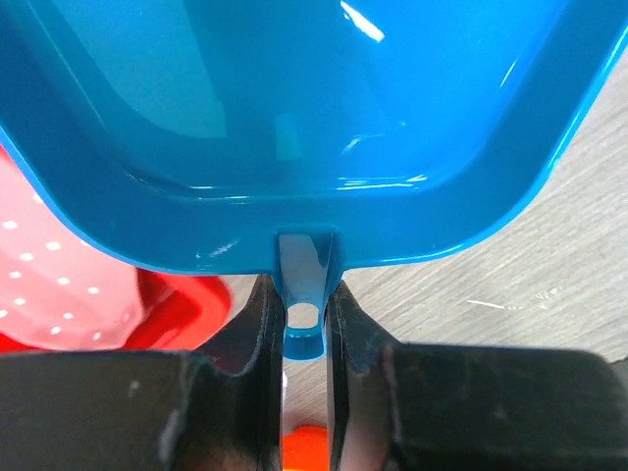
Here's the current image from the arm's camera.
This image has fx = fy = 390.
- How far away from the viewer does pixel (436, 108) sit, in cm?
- 10.2 cm
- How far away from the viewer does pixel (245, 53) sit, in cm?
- 8.9 cm
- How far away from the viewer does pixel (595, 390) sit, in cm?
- 3.2 cm
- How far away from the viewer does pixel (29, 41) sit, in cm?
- 7.7 cm
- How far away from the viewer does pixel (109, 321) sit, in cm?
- 31.9 cm
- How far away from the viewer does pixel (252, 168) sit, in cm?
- 11.2 cm
